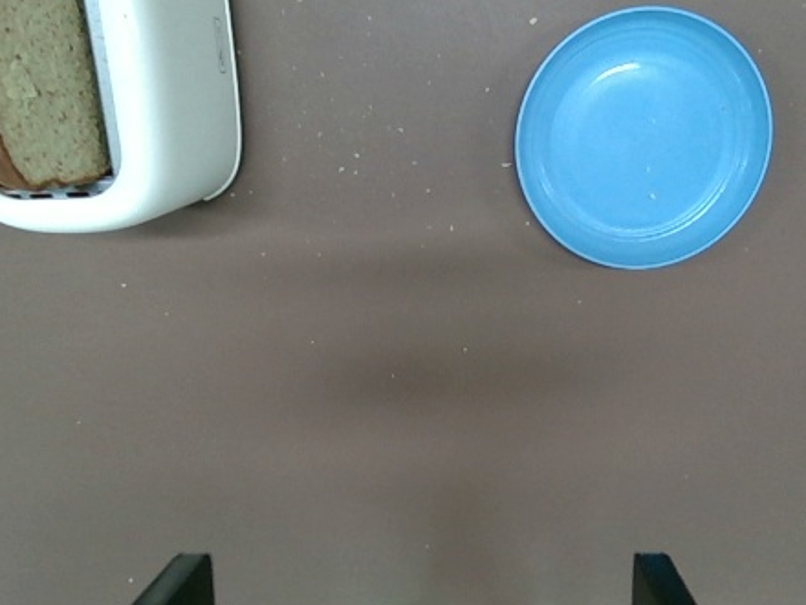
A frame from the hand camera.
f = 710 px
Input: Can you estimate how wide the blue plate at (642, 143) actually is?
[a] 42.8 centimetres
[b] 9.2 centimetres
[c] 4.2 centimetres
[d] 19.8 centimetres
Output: d
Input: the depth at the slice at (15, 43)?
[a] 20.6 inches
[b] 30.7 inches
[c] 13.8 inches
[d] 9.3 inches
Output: c
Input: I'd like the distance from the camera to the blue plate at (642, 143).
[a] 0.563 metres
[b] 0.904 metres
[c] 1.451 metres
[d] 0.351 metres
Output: a
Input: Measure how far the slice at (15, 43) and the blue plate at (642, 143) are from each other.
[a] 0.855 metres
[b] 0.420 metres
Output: b
